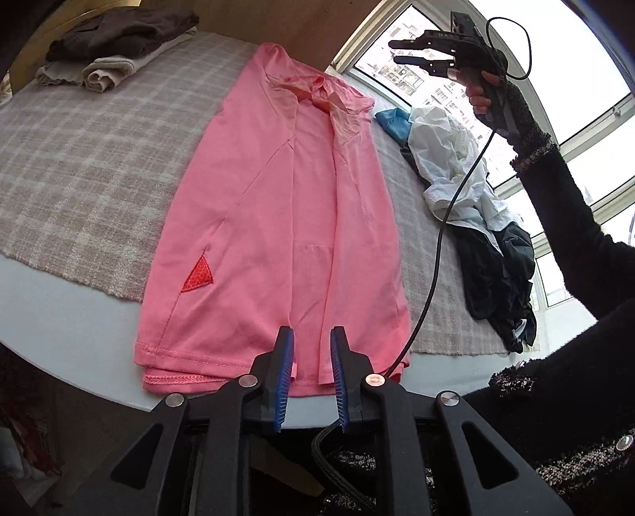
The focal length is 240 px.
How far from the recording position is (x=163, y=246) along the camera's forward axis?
0.561ft

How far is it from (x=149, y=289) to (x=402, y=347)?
254 millimetres

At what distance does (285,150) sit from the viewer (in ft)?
0.912

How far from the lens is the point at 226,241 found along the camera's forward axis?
0.651 ft

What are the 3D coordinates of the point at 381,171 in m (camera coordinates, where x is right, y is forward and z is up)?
(0.106, 0.356, 0.154)

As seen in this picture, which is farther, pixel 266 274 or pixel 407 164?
pixel 407 164

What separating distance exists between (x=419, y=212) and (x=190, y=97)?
1.346ft

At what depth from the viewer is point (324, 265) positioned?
0.809 ft

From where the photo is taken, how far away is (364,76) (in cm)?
56.1

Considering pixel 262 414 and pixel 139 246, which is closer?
pixel 262 414

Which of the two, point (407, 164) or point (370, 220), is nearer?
point (370, 220)

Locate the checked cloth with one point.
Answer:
[91, 159]

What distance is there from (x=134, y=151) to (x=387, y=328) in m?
0.342

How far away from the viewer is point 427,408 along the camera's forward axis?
0.066 m

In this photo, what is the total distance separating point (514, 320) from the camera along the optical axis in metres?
0.428

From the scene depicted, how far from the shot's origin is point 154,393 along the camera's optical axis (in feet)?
0.439

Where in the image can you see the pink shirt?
(278, 222)

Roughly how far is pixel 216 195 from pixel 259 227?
5.2cm

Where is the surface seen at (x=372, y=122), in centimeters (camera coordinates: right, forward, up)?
(12.8, 46.1, 32.5)
